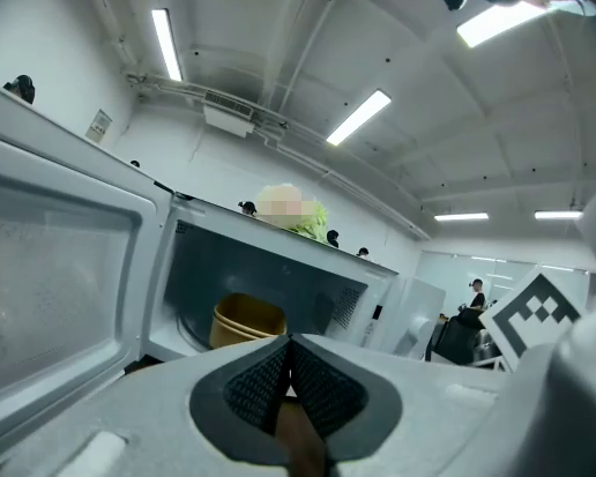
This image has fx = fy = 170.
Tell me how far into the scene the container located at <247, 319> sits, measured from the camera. 347 millimeters
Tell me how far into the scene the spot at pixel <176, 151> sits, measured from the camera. 2953 millimeters
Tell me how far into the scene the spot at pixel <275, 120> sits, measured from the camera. 2949 millimeters
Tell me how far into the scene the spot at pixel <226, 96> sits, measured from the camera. 2405 millimeters
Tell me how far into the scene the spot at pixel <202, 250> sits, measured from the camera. 395 millimeters
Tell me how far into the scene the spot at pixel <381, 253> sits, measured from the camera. 4346 millimeters
